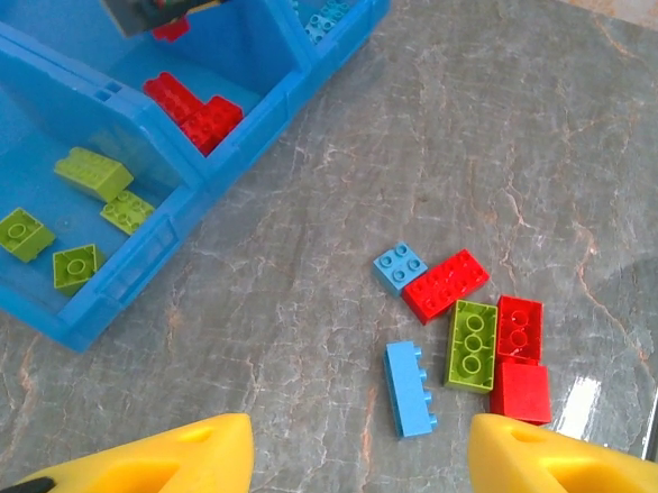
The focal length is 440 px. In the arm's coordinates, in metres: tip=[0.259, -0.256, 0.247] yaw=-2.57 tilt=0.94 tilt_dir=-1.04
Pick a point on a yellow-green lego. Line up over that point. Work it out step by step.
Yellow-green lego: at (93, 173)
Spot straight below the gripper: (346, 481)
Gap right in the image: about -0.216 m
Gap up in the image: about 0.234 m
Image right, in the arm's axes = (cos(yaw), sin(yaw)) = (cos(-2.57), sin(-2.57)) = (-0.841, -0.541)
Image up, in the arm's axes = (-sin(yaw), cos(yaw)) = (0.541, -0.841)
Move = gap right * image right + gap up * image up = -0.216 * (-0.841, -0.541) + 0.234 * (0.541, -0.841) = (0.308, -0.080) m
Goal = tip + move = (0.259, -0.256) + (0.308, -0.080) = (0.567, -0.336) m
Length of the move = sqrt(0.308^2 + (-0.080)^2) = 0.318 m
Lined up before the move (within 0.02 m)? 0.318 >= 0.02, so no
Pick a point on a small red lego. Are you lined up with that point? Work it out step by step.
Small red lego: at (432, 292)
Spot straight below the gripper: (346, 481)
Gap right in the image: about 0.067 m
Gap up in the image: about 0.133 m
Image right, in the arm's axes = (cos(yaw), sin(yaw)) = (cos(-2.57), sin(-2.57)) = (-0.841, -0.541)
Image up, in the arm's axes = (-sin(yaw), cos(yaw)) = (0.541, -0.841)
Move = gap right * image right + gap up * image up = 0.067 * (-0.841, -0.541) + 0.133 * (0.541, -0.841) = (0.016, -0.148) m
Goal = tip + move = (0.259, -0.256) + (0.016, -0.148) = (0.275, -0.404) m
Length of the move = sqrt(0.016^2 + (-0.148)^2) = 0.149 m
Lined up (within 0.02 m)? 0.149 >= 0.02, so no
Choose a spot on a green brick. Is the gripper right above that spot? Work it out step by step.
Green brick: at (473, 328)
Spot straight below the gripper: (346, 481)
Gap right in the image: about 0.098 m
Gap up in the image: about 0.107 m
Image right, in the arm's axes = (cos(yaw), sin(yaw)) = (cos(-2.57), sin(-2.57)) = (-0.841, -0.541)
Image up, in the arm's axes = (-sin(yaw), cos(yaw)) = (0.541, -0.841)
Move = gap right * image right + gap up * image up = 0.098 * (-0.841, -0.541) + 0.107 * (0.541, -0.841) = (-0.025, -0.143) m
Goal = tip + move = (0.259, -0.256) + (-0.025, -0.143) = (0.234, -0.399) m
Length of the move = sqrt((-0.025)^2 + (-0.143)^2) = 0.145 m
Lined up (within 0.02 m)? 0.145 >= 0.02, so no
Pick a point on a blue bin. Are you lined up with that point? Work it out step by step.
Blue bin: at (73, 75)
Spot straight below the gripper: (346, 481)
Gap right in the image: about -0.198 m
Gap up in the image: about 0.257 m
Image right, in the arm's axes = (cos(yaw), sin(yaw)) = (cos(-2.57), sin(-2.57)) = (-0.841, -0.541)
Image up, in the arm's axes = (-sin(yaw), cos(yaw)) = (0.541, -0.841)
Move = gap right * image right + gap up * image up = -0.198 * (-0.841, -0.541) + 0.257 * (0.541, -0.841) = (0.306, -0.109) m
Goal = tip + move = (0.259, -0.256) + (0.306, -0.109) = (0.565, -0.365) m
Length of the move = sqrt(0.306^2 + (-0.109)^2) = 0.325 m
Lined up (within 0.02 m)? 0.325 >= 0.02, so no
